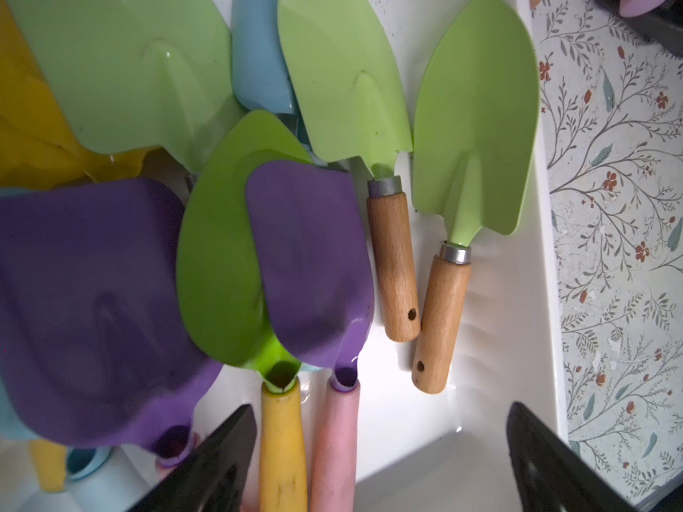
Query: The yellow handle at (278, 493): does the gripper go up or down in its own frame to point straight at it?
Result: Go down.
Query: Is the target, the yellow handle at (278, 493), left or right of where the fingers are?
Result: Left.
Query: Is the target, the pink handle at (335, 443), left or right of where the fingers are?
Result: Left.
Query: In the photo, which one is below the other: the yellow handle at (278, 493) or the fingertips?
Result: The yellow handle at (278, 493) appears below the fingertips in the photo.
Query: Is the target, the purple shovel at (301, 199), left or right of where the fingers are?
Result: Left.
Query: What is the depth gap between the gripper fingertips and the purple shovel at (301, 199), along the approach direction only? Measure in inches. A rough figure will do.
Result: I'd say 2 in.
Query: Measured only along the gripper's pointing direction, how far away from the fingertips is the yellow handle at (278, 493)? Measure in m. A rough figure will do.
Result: Around 0.01 m to go.
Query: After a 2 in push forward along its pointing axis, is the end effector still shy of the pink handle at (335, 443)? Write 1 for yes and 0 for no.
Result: 0
